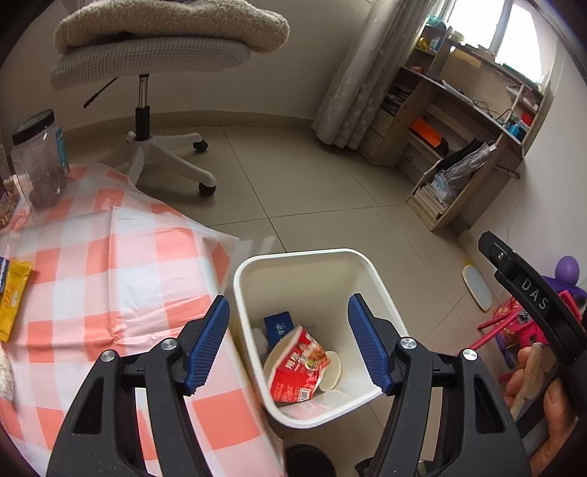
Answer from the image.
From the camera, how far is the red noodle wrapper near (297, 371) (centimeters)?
34.5 centimetres

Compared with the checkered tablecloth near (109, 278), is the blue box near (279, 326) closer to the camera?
no

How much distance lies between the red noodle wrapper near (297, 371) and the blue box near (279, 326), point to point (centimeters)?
11.7 centimetres

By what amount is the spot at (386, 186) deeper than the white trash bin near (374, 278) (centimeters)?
89.2 centimetres

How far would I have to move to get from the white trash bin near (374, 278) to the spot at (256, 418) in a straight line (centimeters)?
26.8 centimetres

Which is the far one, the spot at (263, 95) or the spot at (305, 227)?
the spot at (263, 95)

